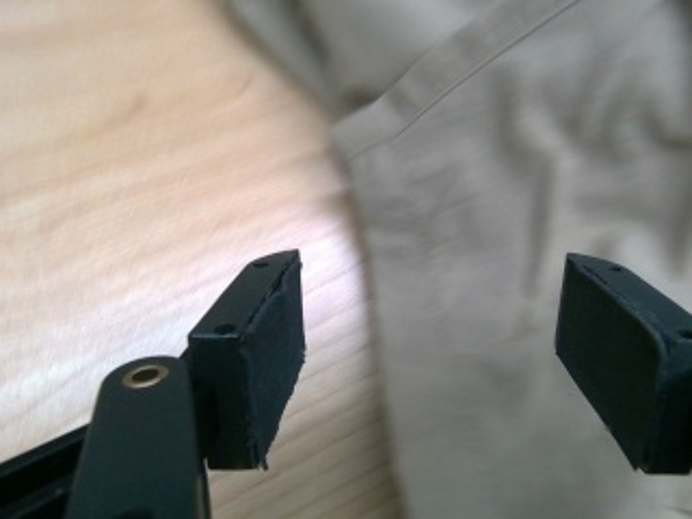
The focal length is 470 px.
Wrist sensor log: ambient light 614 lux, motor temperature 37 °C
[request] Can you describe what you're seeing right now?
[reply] A wrinkled greyish-beige piece of fabric with a stitched seam lies on a light wooden surface, with two dark gripper fingers in the foreground.
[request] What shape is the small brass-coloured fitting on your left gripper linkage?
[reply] A round ring
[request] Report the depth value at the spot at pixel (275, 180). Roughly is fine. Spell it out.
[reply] eighteen centimetres
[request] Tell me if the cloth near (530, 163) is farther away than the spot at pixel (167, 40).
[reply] nope
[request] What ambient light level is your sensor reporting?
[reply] The ambient light level is 614 lux.
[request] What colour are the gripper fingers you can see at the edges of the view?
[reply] Black
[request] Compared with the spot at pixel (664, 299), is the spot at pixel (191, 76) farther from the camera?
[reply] yep
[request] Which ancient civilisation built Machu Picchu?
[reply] The Inca
